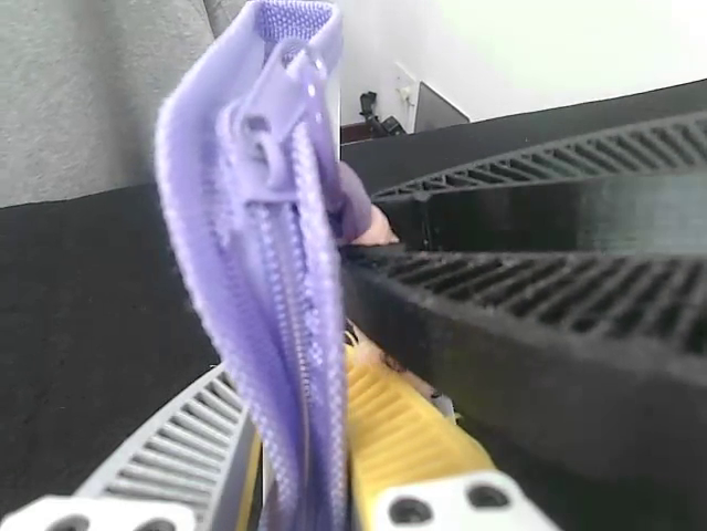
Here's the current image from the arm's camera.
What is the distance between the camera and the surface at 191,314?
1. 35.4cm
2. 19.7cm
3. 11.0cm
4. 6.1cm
1
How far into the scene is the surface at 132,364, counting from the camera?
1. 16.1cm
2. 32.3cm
2
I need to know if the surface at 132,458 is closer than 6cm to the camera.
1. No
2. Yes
1
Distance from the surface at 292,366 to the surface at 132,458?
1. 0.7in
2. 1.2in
2
